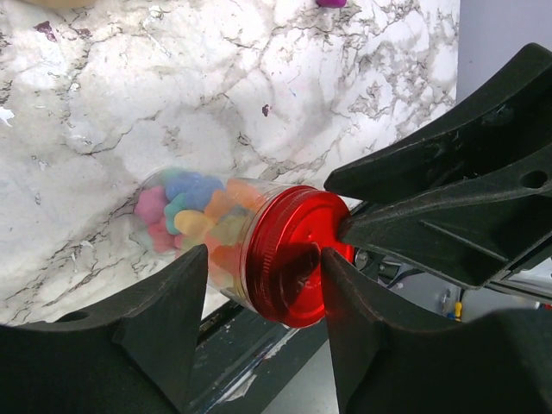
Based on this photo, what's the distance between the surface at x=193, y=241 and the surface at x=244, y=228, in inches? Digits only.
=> 1.6
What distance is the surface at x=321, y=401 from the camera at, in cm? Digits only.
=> 42.3
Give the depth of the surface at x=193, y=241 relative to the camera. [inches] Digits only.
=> 6.7
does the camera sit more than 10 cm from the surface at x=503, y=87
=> Yep.
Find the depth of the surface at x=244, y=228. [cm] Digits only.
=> 14.2
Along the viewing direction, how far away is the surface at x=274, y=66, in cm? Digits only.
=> 27.5
